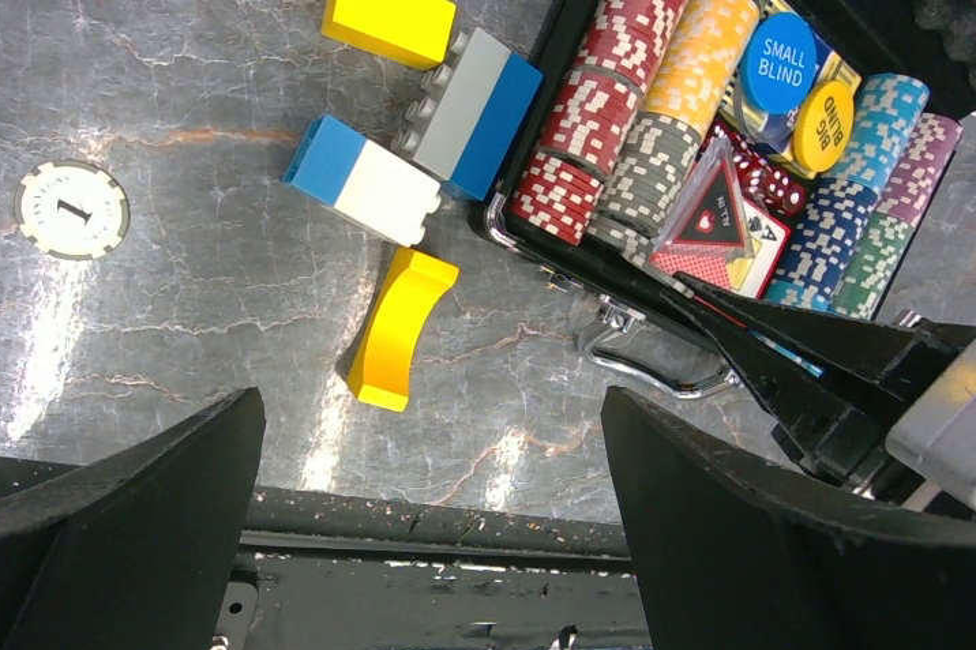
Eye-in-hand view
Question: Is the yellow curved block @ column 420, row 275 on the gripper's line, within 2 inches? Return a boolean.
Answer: false

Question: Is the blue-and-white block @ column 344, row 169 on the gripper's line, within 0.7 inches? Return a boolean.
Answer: false

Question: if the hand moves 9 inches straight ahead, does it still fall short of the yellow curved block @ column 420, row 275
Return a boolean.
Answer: false

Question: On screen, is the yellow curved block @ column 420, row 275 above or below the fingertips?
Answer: above

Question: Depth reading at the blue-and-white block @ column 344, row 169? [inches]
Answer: around 9.6 inches

